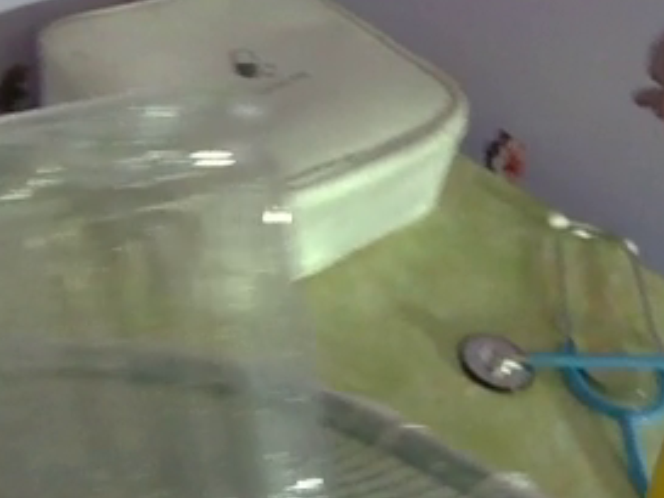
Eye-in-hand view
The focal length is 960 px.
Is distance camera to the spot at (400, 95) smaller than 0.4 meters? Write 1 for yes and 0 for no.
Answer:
0
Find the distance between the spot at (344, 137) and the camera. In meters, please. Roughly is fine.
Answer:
0.63 meters
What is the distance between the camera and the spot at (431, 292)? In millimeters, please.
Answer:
681 millimeters
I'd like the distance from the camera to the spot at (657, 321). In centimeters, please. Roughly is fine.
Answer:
71 centimeters
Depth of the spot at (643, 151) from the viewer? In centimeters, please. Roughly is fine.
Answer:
78 centimeters
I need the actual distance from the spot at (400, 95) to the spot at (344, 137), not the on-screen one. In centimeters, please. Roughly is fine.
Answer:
7 centimeters
